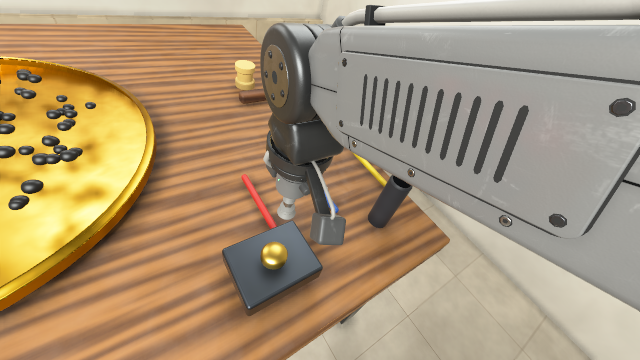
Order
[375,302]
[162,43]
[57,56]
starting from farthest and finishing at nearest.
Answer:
[375,302] > [162,43] > [57,56]

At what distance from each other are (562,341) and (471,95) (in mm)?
1899

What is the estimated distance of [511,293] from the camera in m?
1.460

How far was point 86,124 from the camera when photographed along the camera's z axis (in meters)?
0.673

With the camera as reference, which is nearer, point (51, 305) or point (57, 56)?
point (51, 305)

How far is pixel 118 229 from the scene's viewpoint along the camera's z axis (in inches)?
20.87

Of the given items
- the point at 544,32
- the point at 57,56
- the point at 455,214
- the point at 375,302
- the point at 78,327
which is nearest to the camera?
the point at 544,32

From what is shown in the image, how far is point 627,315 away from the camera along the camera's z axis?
114.2cm

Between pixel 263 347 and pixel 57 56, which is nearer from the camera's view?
pixel 263 347

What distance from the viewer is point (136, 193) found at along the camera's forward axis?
1.830ft

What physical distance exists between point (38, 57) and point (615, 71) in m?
1.285

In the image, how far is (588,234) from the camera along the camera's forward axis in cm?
7.3

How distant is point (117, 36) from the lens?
102.4 centimetres

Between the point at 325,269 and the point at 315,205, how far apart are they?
0.368 m

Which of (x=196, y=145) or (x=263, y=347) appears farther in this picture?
(x=196, y=145)

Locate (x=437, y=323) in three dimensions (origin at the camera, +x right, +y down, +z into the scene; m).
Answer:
(0.558, 0.682, 1.265)

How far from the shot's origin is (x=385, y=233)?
0.659 metres

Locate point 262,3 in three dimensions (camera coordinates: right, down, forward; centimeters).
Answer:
(-40.7, -124.8, 188.2)

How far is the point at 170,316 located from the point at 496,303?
1573mm

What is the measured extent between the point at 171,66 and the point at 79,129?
42.1 centimetres

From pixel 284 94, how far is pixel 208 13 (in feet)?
6.542

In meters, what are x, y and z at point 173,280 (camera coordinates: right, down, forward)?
(-0.269, 0.184, 0.488)

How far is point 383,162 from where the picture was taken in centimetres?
13.5
